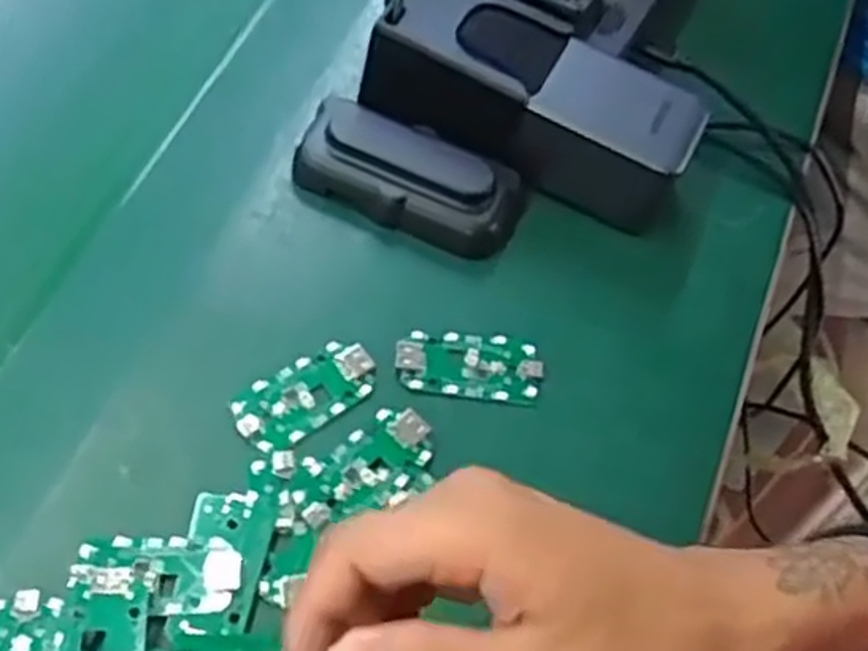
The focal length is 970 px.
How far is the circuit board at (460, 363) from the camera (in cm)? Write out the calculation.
Edge pixels: (394, 361), (545, 373)
Physical size ≈ 6.7 cm
Size in pixels = √((545 - 394)² + (373 - 361)²) = 151 px
Distance from the camera = focal length × physical size / size in pixels = 970 × 6.7 / 151 = 43.0 cm
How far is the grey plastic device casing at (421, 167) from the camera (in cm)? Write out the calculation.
Edge pixels: (303, 134), (514, 227)
Physical size ≈ 11.0 cm
Size in pixels = √((514 - 303)² + (227 - 134)²) = 231 px
Distance from the camera = focal length × physical size / size in pixels = 970 × 11.0 / 231 = 46.2 cm
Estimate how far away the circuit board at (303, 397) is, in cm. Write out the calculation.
Edge pixels: (237, 434), (375, 362)
Physical size ≈ 6.7 cm
Size in pixels = √((375 - 237)² + (434 - 362)²) = 156 px
Distance from the camera = focal length × physical size / size in pixels = 970 × 6.7 / 156 = 41.7 cm
